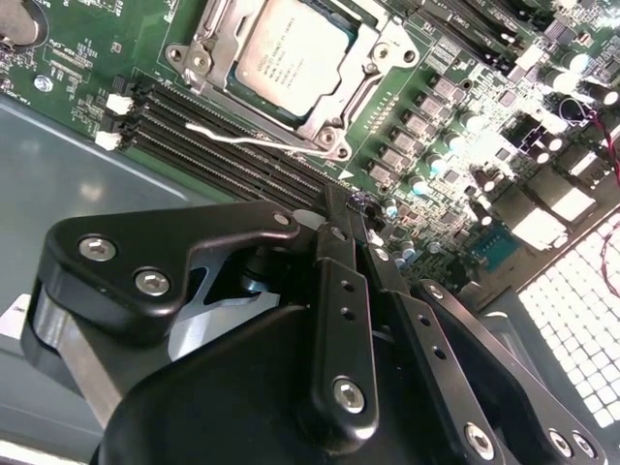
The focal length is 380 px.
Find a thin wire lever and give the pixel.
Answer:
(262,142)

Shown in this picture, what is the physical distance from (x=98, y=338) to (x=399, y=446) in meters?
0.056

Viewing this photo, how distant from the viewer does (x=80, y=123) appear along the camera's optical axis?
0.199m

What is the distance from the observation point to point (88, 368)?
6.6 cm

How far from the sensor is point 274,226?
0.106 metres

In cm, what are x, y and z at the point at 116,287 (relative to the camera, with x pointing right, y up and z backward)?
(-3.3, -1.0, -6.6)

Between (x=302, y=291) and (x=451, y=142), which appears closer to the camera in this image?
(x=302, y=291)

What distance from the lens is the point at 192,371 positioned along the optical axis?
0.205ft

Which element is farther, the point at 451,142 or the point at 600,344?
the point at 451,142

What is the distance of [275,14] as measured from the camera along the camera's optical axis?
0.533 feet

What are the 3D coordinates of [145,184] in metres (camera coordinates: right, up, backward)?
(-0.088, 0.025, -0.206)

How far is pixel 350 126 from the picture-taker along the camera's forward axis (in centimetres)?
19.5

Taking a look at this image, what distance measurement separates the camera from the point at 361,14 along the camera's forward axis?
16.7cm

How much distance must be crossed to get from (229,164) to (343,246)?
0.374ft

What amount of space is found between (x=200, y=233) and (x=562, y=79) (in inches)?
7.05

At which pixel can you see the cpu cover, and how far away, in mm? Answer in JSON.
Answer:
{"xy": [214, 59], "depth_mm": 174}

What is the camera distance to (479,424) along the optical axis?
67mm

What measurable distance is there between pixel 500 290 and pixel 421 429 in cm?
17.3

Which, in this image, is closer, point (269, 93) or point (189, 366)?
point (189, 366)
